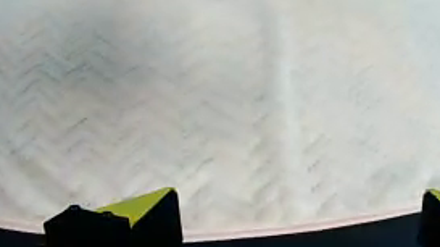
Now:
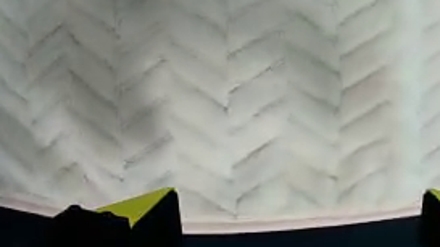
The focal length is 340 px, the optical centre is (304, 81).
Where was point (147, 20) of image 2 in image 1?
[140, 116]
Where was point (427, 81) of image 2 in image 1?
[312, 141]
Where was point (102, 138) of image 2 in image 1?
[114, 184]
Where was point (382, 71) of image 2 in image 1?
[279, 138]
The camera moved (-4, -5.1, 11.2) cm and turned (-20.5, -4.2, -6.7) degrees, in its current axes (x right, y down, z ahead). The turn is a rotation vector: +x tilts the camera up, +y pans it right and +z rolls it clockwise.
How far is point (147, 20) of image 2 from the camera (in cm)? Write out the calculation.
Match in image 1: (140, 116)
Lens distortion: too large to triangulate
Depth by eye ≈ 15.0 cm
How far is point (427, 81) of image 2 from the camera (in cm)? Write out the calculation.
Match in image 1: (312, 141)
Lens distortion: too large to triangulate
Depth by eye ≈ 17.8 cm
